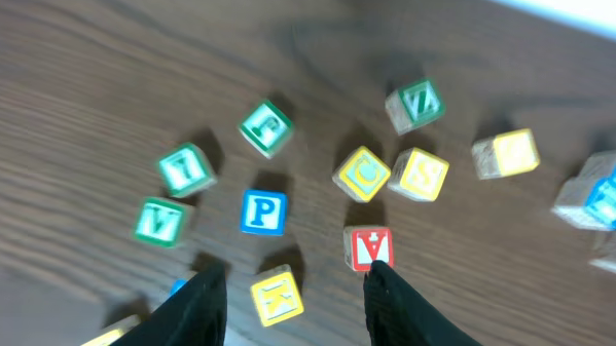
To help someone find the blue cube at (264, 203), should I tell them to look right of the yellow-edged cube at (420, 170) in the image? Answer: no
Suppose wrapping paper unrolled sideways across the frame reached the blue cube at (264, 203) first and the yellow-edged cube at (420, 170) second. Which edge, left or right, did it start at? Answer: left
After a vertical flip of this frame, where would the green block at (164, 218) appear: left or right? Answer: left
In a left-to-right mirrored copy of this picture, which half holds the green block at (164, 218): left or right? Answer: right
